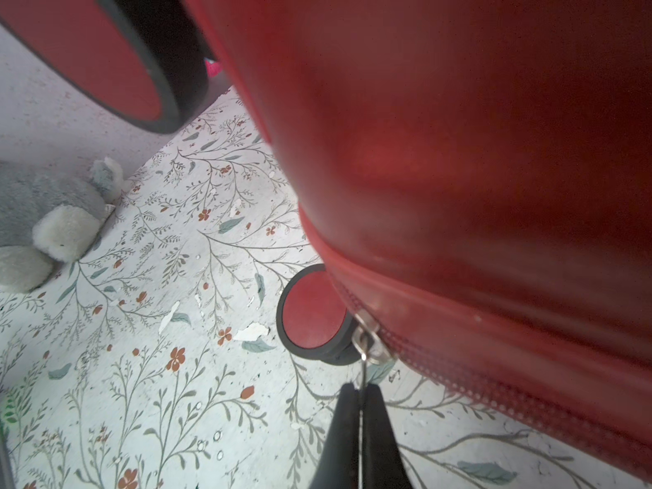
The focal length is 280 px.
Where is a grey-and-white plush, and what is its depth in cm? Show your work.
Position in the image: (34, 209)
Opposite edges: (44, 169), (44, 280)
Apparent size = 280 - 169 = 111 px
Physical size ≈ 13.2 cm
Distance from the camera = focal length · physical size / apparent size = 280 · 13.2 / 111 = 33.3 cm
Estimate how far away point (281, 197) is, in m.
0.319
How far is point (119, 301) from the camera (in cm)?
30.2
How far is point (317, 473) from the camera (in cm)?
6.2
